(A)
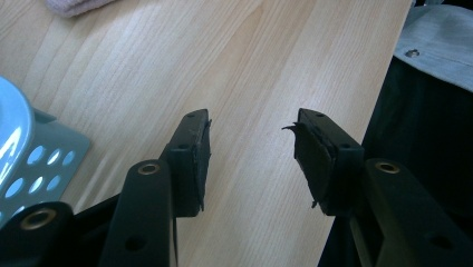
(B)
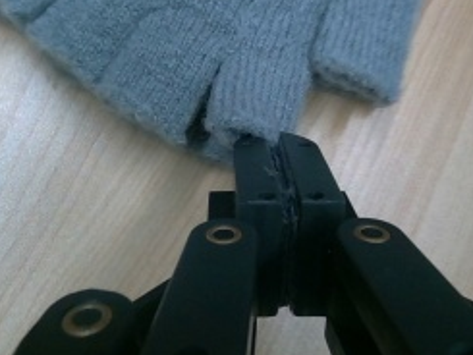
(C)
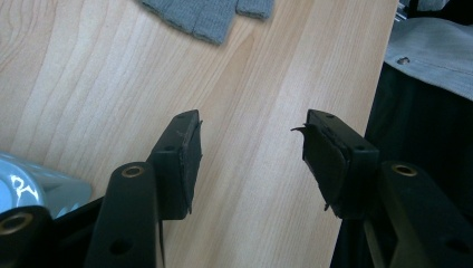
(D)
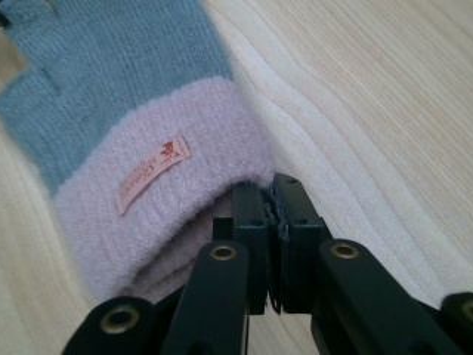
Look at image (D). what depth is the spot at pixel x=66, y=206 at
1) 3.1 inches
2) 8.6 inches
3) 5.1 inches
3) 5.1 inches
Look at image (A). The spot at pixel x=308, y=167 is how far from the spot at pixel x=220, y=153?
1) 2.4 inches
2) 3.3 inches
2) 3.3 inches
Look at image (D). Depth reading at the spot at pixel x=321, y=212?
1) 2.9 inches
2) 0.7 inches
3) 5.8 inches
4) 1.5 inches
3) 5.8 inches
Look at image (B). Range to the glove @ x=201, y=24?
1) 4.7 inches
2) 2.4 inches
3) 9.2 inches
1) 4.7 inches
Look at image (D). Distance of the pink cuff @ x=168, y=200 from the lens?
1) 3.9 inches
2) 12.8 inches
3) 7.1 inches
1) 3.9 inches
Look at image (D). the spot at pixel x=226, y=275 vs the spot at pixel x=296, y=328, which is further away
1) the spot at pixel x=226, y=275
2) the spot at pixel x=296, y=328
2) the spot at pixel x=296, y=328
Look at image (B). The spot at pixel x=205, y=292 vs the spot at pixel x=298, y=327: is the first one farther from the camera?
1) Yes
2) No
2) No
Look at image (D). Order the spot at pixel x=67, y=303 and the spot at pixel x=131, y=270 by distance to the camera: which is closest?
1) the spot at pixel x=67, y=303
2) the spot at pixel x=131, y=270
2) the spot at pixel x=131, y=270
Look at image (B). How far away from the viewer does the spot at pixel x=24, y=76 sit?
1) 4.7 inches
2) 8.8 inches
1) 4.7 inches
